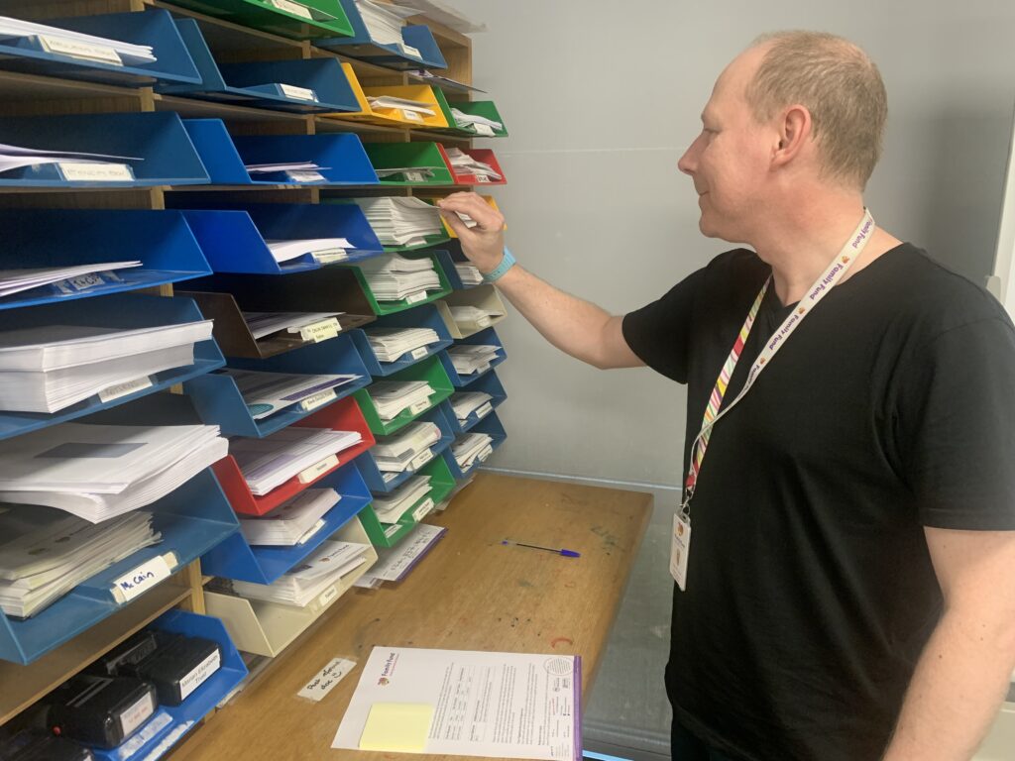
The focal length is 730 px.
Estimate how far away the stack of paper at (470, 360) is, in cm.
193.9
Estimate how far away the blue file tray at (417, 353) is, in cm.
167.4
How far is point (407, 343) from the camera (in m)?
1.50
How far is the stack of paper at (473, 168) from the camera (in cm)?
177.5
